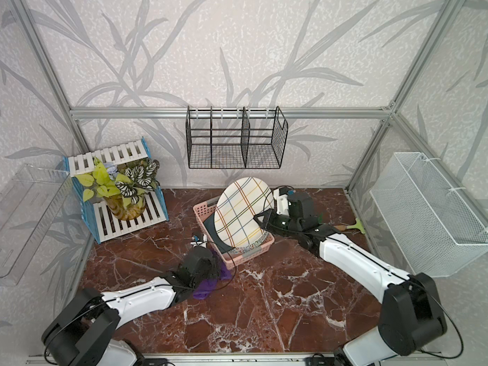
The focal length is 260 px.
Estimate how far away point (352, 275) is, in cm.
54.4
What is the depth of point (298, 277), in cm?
94.5
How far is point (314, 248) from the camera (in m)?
0.631
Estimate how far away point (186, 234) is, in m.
1.065
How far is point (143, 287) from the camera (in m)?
0.563
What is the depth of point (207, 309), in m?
0.874
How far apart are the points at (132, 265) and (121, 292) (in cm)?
47.9
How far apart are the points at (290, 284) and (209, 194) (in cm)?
53.3
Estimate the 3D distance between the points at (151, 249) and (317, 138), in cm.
81.5
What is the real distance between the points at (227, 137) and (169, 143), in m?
0.246
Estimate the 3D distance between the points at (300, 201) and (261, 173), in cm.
58.5
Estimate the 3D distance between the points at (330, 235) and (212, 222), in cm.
45.8
